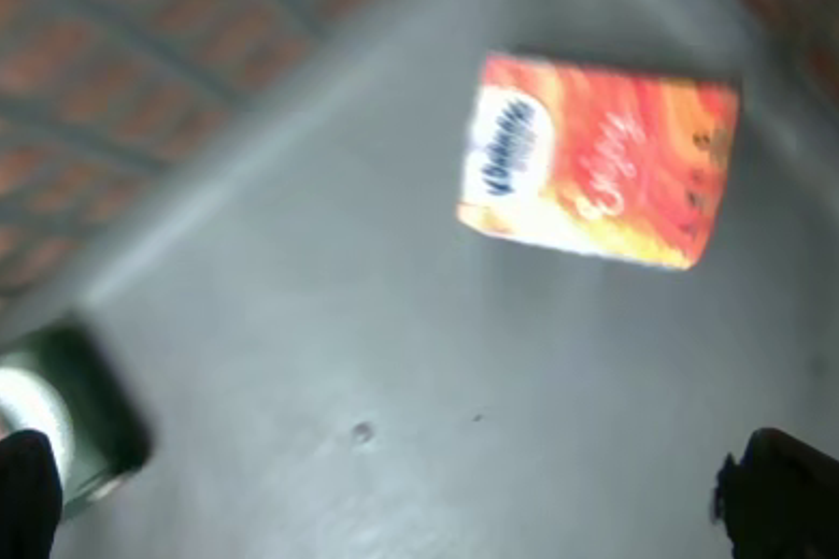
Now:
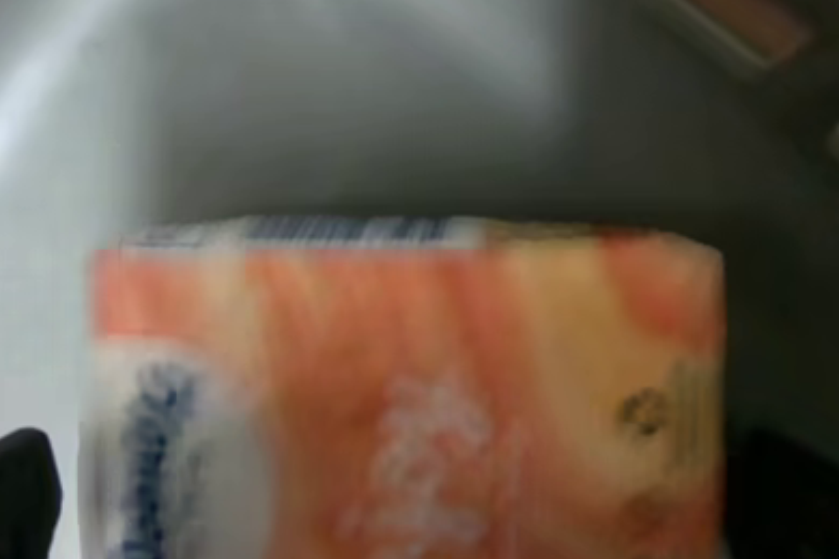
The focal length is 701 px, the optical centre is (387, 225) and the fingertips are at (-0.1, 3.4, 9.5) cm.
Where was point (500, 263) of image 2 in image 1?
[656, 80]
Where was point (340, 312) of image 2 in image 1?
[592, 90]
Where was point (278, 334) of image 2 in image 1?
[566, 94]
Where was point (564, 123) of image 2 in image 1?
[689, 48]
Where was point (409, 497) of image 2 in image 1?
[609, 157]
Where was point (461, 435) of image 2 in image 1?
[633, 137]
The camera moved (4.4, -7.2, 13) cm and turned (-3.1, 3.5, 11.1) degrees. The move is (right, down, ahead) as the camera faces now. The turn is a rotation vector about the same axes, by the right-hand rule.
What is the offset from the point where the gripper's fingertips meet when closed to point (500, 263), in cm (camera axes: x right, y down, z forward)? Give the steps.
Same point in image 1: (656, 80)
Lens distortion: small
Without the rotation = (656, 80) rotated by (3.1, -3.5, -11.1) degrees = (576, -1)
Disparity in y = -1 - 263 = -264 px
Pixels from centre = -1 - 225 = -226 px
Depth = (focal length · move down - pixels from centre · move ahead) / disparity = (701 · (-7.2) - (-226) · 13) / (-264) = (-5047.2 - (-2938)) / (-264) = -2109.2 / (-264) = 8.0 cm
Right of the camera = (x - centre x) · depth / focal length = (500 - 387) · 8.0 / 701 = 1.3 cm
Down from the camera = (y - centre y) · depth / focal length = (263 - 225) · 8.0 / 701 = 0.4 cm
From the fingertips = (right, down, depth) - fingertips = (1.3, 0.4, 8.0) - (-0.1, 3.4, 9.5) = (1.4, -3.0, -1.5) cm
Is that point where the fingertips would close? no
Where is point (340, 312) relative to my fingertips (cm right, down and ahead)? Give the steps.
Same point in image 1: (592, 90)
Lens distortion: small
Without the rotation = (592, 90) rotated by (3.1, -3.5, -11.1) degrees = (516, 20)
Disparity in y = 20 - 312 = -292 px
Pixels from centre = 20 - 225 = -205 px
Depth = (focal length · move down - pixels from centre · move ahead) / disparity = (701 · (-7.2) - (-205) · 13) / (-292) = (-5047.2 - (-2665)) / (-292) = -2382.2 / (-292) = 8.2 cm
Right of the camera = (x - centre x) · depth / focal length = (340 - 387) · 8.2 / 701 = -0.5 cm
Down from the camera = (y - centre y) · depth / focal length = (312 - 225) · 8.2 / 701 = 1.0 cm
From the fingertips = (right, down, depth) - fingertips = (-0.5, 1.0, 8.2) - (-0.1, 3.4, 9.5) = (-0.4, -2.4, -1.3) cm
Is that point where the fingertips would close? no
